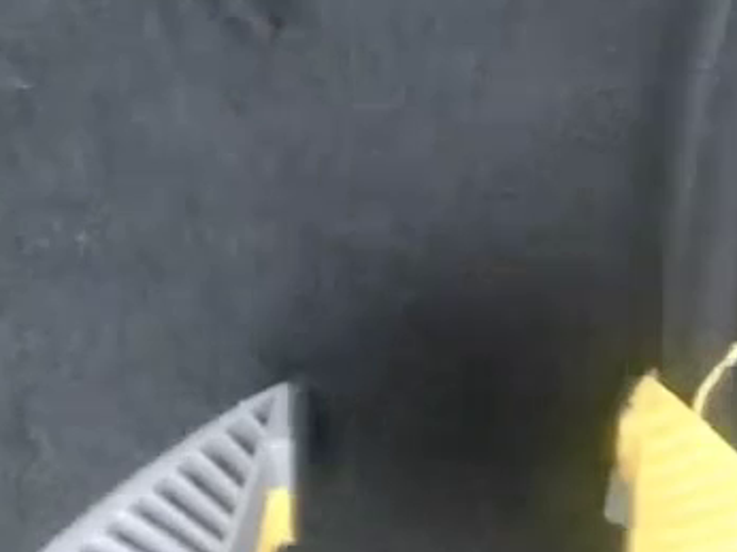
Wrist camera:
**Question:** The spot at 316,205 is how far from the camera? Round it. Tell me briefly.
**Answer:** 11cm, roughly.

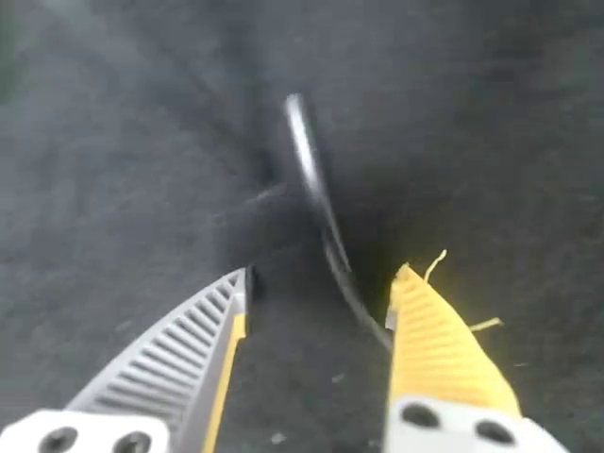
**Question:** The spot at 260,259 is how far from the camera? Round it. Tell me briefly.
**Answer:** 11cm, roughly.

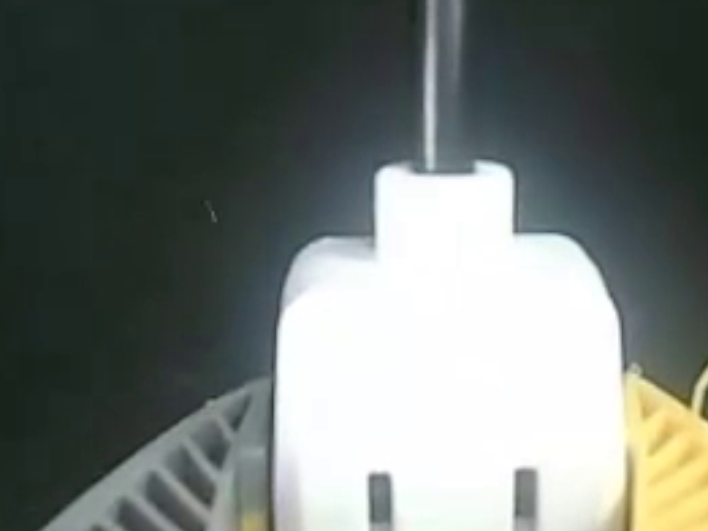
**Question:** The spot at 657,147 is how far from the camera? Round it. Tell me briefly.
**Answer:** 19cm, roughly.

